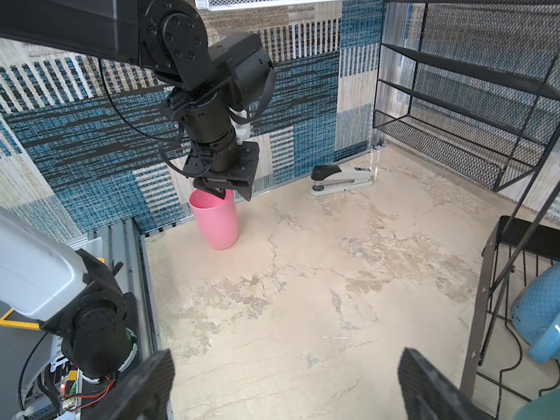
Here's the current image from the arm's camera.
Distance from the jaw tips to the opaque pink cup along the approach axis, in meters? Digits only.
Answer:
0.360
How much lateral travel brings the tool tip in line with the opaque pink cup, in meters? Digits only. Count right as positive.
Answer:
-0.126
